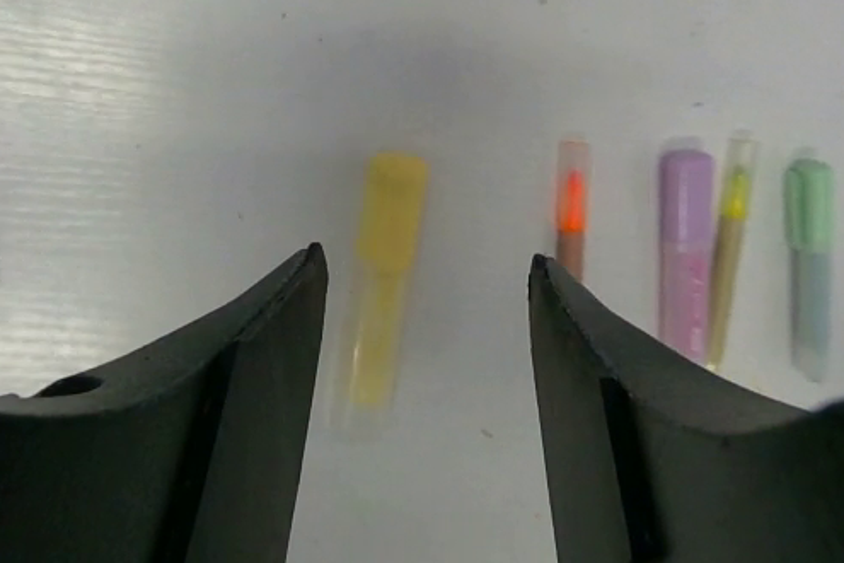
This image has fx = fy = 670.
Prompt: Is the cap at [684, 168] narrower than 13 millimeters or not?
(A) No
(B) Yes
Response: (A)

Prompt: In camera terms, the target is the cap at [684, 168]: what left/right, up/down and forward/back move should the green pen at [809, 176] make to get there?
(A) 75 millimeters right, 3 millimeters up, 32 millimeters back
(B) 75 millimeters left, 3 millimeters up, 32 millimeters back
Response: (B)

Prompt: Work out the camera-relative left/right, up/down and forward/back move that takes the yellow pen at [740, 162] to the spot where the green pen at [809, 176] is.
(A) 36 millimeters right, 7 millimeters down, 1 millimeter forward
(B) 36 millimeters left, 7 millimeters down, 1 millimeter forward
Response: (A)

